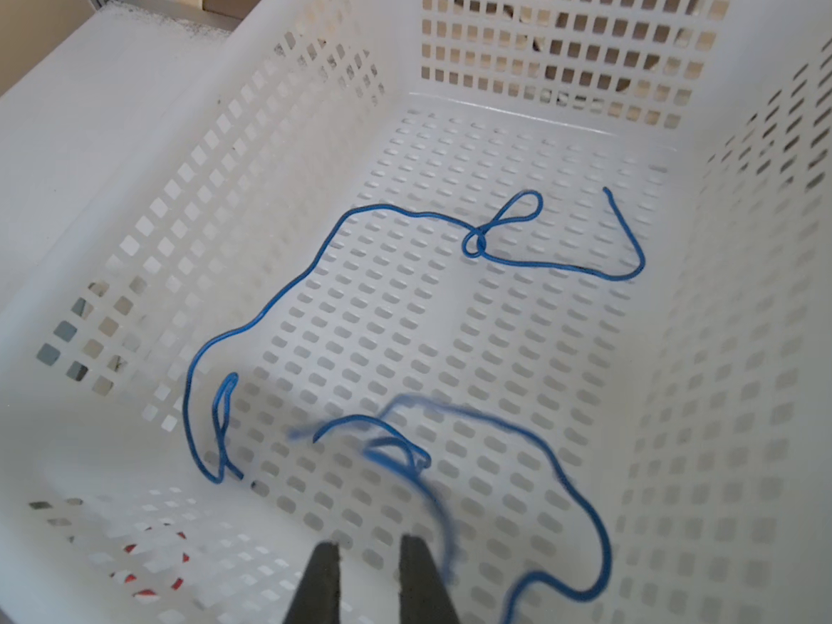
Compared with the fingertips, the white basket at pixel (487, 49) sits off to the side by 80 mm right.
The forward offset of the white basket at pixel (487, 49) from the gripper's fingertips along the tool axis is 277 mm.
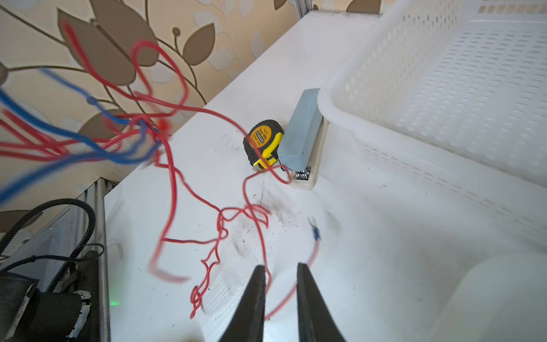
Compared with the fingertips, the white basket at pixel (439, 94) sits off to the side by 220 mm right.
The forward offset of the white basket from the gripper's fingertips along the tool axis is 210 mm.
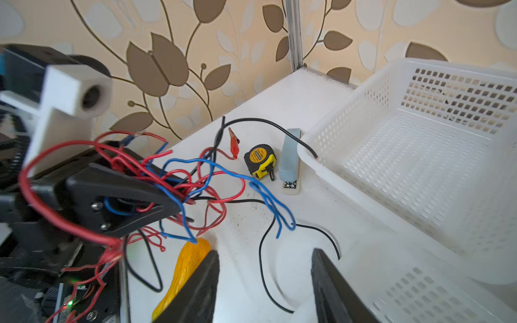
Compared with the fingertips, the white basket at pixel (415, 146) sits off to the side by 312 mm right.
The forward offset of the white basket at pixel (415, 146) from the gripper's fingertips along the tool axis is 277 mm.
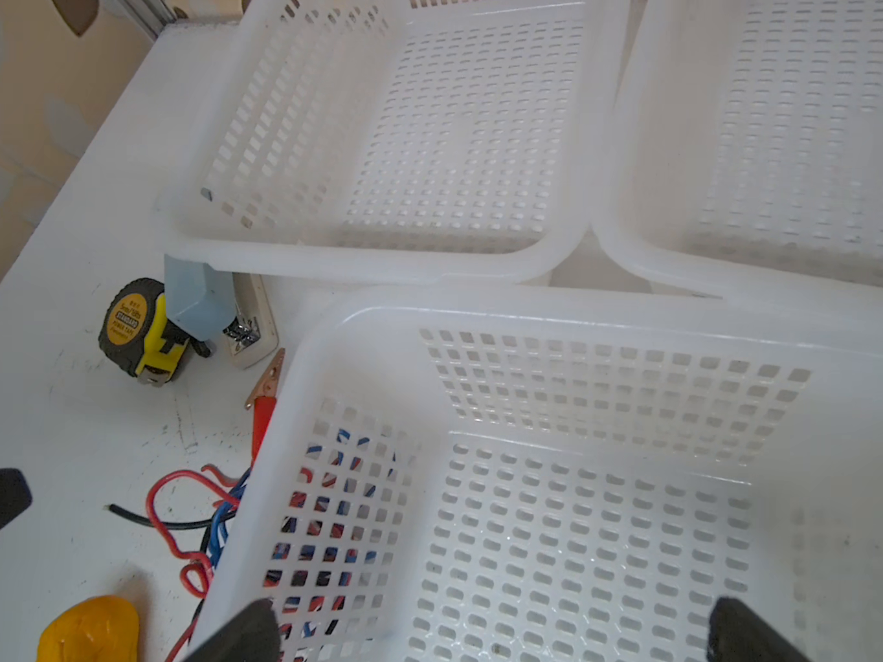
Compared with the fingertips, the tape measure sits off to the side by 265 mm left.
The forward offset of the white basket at pixel (576, 462) from the gripper's fingertips along the tool axis is 143 mm.
